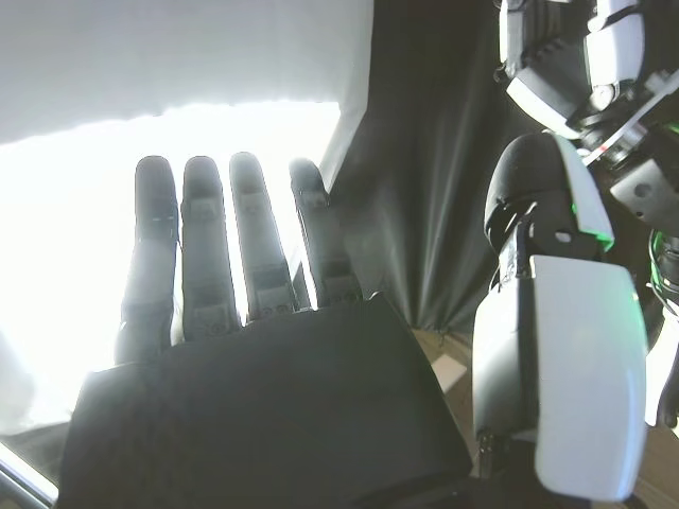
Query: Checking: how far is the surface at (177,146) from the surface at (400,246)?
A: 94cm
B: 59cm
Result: B: 59cm
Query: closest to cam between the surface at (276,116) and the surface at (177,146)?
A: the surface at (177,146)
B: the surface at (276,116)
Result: A: the surface at (177,146)
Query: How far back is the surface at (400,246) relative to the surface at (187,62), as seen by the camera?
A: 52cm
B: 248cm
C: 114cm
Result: A: 52cm
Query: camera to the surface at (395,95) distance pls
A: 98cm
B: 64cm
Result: B: 64cm
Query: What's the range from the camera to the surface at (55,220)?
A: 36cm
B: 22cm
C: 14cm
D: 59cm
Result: A: 36cm
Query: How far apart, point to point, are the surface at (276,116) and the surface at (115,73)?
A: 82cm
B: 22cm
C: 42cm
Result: B: 22cm
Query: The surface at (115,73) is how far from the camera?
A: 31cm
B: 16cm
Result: A: 31cm
